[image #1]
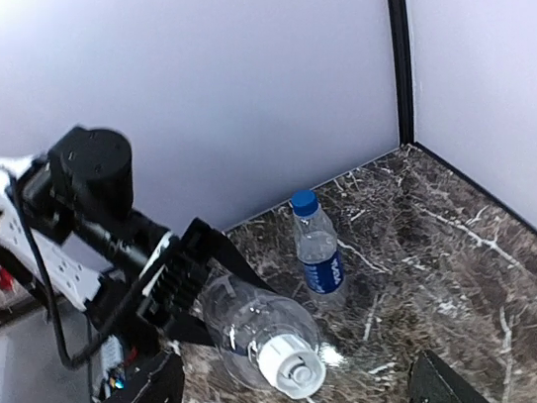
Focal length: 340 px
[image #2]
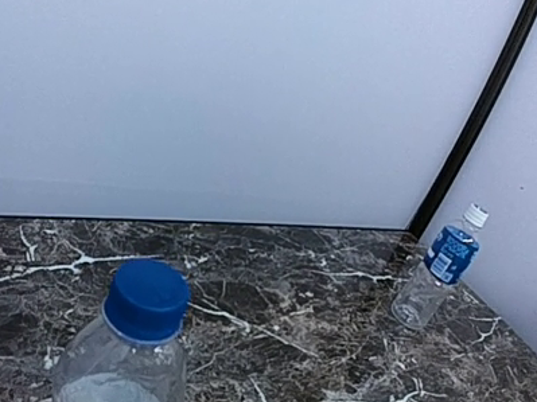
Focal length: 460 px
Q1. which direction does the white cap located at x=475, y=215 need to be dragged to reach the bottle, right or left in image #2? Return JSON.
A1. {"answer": "left"}

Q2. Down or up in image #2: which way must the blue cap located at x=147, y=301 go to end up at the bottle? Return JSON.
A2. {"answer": "down"}

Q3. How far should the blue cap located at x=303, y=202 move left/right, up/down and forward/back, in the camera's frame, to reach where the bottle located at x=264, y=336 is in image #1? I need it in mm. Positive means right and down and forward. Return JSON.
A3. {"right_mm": -28, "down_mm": 78, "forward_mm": -202}

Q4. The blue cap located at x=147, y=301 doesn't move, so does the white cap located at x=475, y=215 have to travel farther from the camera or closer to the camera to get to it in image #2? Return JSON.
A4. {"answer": "closer"}

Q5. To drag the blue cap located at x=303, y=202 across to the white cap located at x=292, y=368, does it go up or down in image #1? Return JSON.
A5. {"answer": "down"}

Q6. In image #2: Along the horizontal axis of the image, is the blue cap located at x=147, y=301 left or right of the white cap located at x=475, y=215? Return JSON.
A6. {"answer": "left"}

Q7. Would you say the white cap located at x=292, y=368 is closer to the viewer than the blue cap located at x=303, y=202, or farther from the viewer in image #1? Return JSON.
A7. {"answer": "closer"}

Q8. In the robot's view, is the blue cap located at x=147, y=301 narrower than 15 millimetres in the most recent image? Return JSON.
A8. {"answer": false}

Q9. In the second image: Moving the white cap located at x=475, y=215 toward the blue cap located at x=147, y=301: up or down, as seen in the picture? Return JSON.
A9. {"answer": "down"}

